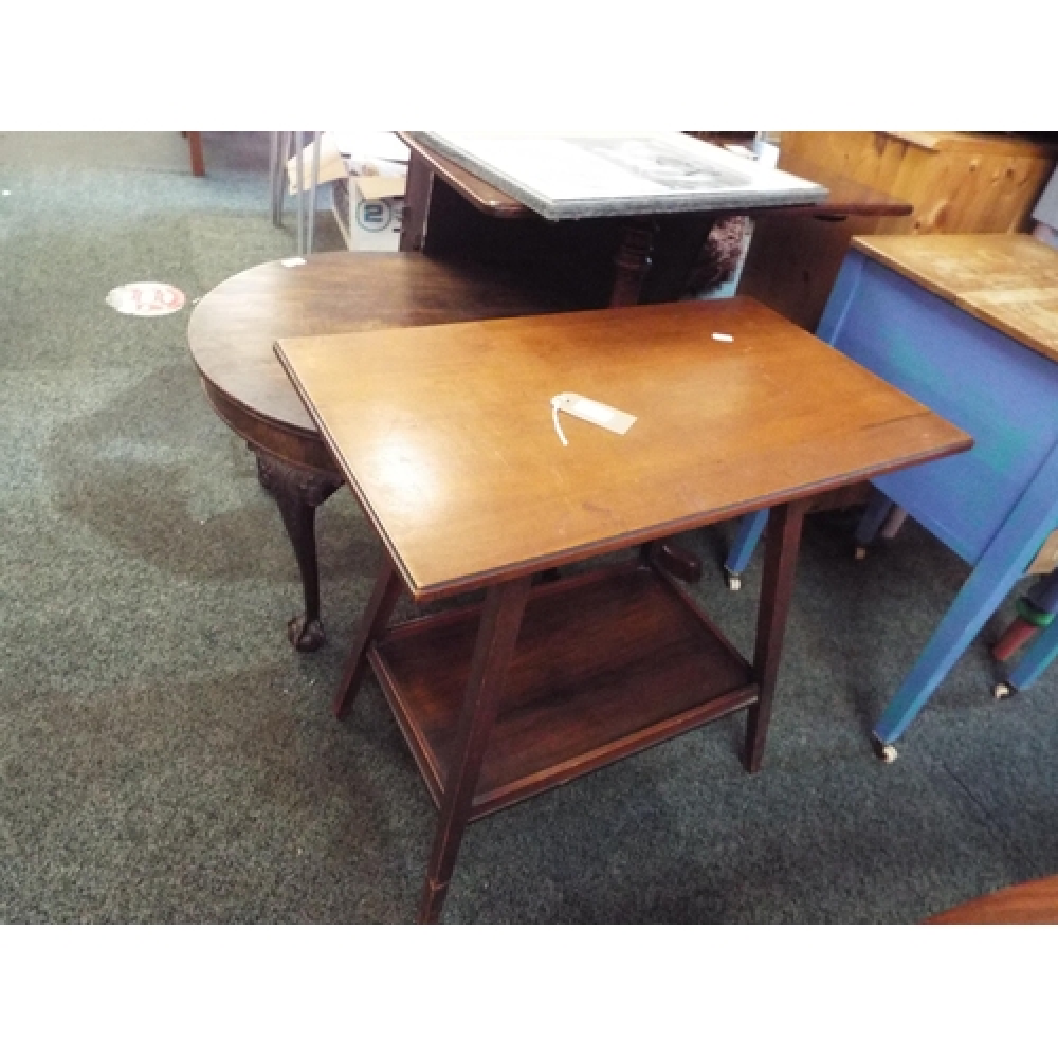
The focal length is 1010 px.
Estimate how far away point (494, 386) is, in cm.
104.1
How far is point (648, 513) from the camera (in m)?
0.916
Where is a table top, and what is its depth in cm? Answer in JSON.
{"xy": [593, 489], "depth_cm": 92.8}
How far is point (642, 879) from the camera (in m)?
1.311
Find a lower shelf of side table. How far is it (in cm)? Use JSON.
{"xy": [566, 680], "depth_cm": 133.7}
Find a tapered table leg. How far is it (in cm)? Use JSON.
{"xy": [475, 735], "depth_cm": 106.6}
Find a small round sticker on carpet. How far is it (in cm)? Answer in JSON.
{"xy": [147, 299], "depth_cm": 236.7}
